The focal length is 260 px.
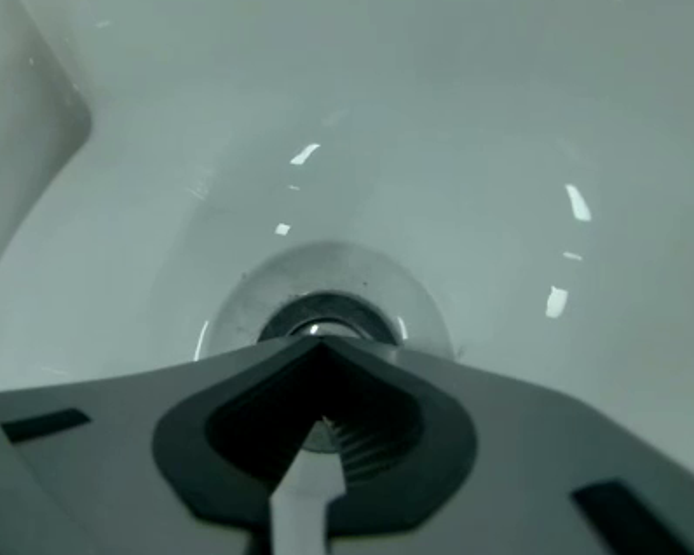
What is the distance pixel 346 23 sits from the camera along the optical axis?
269 mm

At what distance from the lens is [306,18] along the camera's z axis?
265 mm

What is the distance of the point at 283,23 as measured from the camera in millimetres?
265

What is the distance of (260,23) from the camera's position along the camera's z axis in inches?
10.31

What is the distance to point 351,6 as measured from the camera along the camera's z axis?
0.264m

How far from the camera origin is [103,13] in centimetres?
21.4
